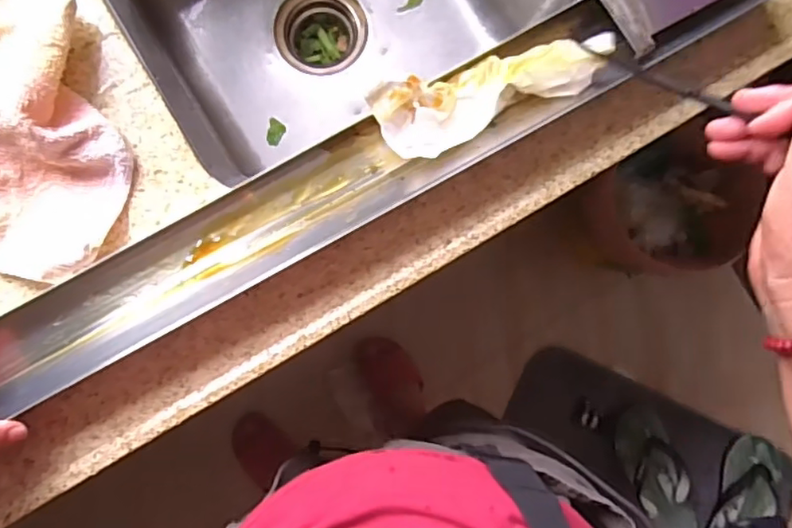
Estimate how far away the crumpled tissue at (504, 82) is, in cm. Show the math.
Endpoints: (370, 114), (615, 50)
Physical size ≈ 18.8 cm
Apparent size = √((615 − 370)² + (114 − 50)²) = 253 px
Focal length ≈ 600 px
Depth = focal length × physical size ÷ apparent size = 600 × 18.8 ÷ 253 = 44.6 cm
